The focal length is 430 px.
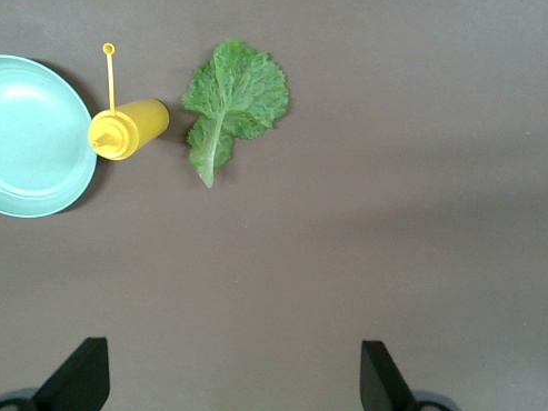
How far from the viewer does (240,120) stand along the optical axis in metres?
0.528

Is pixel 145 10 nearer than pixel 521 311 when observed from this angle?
Yes

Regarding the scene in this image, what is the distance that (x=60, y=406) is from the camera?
11.6 cm

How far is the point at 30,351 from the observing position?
63.6 centimetres

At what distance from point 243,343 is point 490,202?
39.6 cm

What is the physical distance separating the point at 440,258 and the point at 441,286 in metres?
0.044

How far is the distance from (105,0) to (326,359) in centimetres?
56.5

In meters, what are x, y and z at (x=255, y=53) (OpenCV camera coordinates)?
(-0.022, -0.181, 0.506)

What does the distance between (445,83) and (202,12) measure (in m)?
0.304

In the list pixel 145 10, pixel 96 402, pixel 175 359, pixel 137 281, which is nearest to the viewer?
pixel 96 402

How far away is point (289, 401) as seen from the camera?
670mm

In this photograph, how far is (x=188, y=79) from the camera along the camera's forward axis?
51.9 cm

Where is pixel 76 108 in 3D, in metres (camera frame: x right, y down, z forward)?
(-0.240, -0.118, 0.513)

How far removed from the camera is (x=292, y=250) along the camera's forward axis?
23.24 inches

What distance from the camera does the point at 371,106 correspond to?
0.531 meters

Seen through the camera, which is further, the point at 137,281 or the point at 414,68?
the point at 137,281

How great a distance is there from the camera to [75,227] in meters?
0.575

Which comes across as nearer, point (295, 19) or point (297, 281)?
point (295, 19)

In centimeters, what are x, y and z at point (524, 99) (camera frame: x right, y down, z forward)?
(31.0, -13.2, 53.1)

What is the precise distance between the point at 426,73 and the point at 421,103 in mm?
36

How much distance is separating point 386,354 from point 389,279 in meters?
0.488

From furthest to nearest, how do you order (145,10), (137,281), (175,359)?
1. (175,359)
2. (137,281)
3. (145,10)

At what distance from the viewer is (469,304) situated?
62.1 cm
